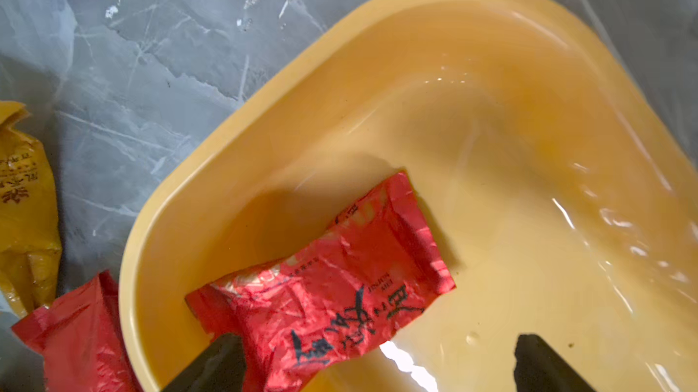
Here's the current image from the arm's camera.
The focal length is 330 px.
Would the hand remain short of the red tea bag at pixel (312,307) following a 1cm forward move along its axis? Yes or no?
yes
Gripper needs to go left or right to reach the red tea bag at pixel (312,307)?
left
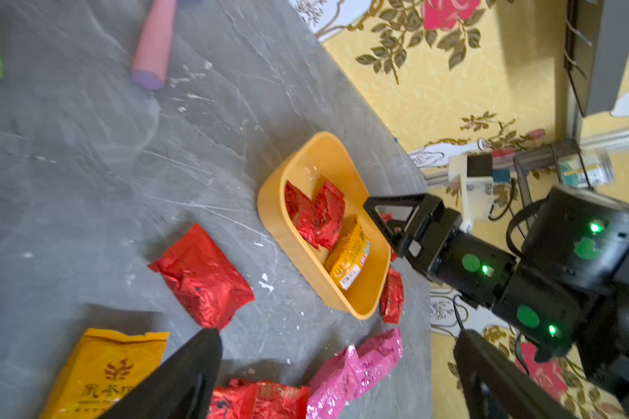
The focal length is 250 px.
Would the hand remain short of the red sachet at pixel (211,290) following a 8cm forward move along its axis? Yes or no?
yes
Gripper needs to go left or right to reach the red sachet at pixel (211,290)?
left
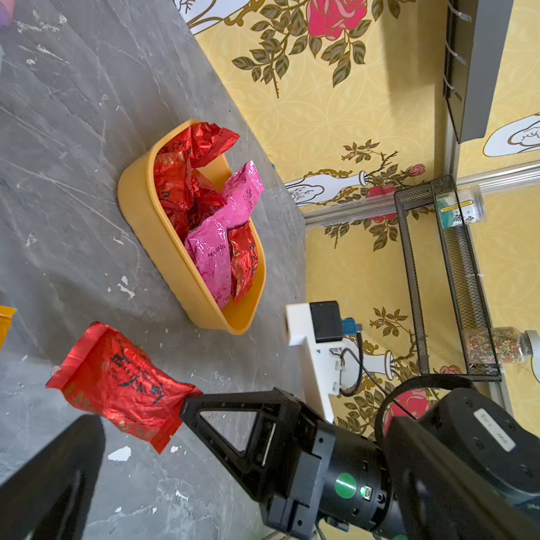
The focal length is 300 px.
Would the hand remain short of the white label at pixel (482,415) following a 14cm forward move along its axis? Yes or no?
no
Gripper needs to go left or right to reach the white label at pixel (482,415)?
right
